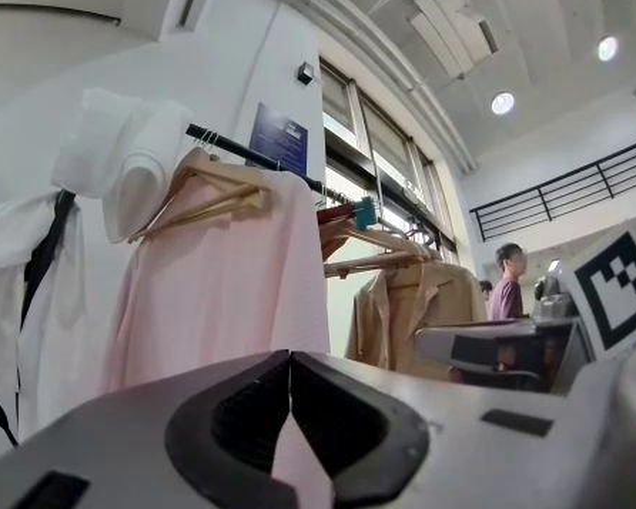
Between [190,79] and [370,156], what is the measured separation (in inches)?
74.44

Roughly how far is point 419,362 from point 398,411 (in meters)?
0.682

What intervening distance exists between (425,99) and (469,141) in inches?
60.51

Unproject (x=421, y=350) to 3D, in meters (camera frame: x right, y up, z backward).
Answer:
(0.092, -0.083, -0.176)

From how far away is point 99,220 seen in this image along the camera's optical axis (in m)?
0.421

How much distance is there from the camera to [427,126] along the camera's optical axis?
3.658 metres

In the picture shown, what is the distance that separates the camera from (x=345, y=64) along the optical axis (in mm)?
2737

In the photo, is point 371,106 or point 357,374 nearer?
point 357,374

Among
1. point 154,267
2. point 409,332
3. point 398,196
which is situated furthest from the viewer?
point 398,196

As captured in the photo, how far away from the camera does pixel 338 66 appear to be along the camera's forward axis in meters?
2.764

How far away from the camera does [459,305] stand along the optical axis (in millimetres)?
605

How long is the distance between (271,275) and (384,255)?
299 millimetres

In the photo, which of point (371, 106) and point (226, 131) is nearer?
point (226, 131)

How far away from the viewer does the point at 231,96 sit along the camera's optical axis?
2.734 ft

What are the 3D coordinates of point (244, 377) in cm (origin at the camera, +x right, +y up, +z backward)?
(-2.8, -5.0, -7.6)

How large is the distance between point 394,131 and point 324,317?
4.547 m

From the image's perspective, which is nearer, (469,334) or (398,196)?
(469,334)

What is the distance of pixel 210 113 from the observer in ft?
2.420

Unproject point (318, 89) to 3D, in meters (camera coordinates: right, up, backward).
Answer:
(0.037, 1.238, -1.372)

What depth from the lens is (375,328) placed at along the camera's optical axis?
2.523 feet

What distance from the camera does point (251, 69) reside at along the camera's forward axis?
38.61 inches

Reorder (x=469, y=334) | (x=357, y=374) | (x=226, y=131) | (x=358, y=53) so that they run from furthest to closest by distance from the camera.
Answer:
(x=358, y=53)
(x=226, y=131)
(x=469, y=334)
(x=357, y=374)

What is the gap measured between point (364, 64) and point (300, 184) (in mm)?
3893
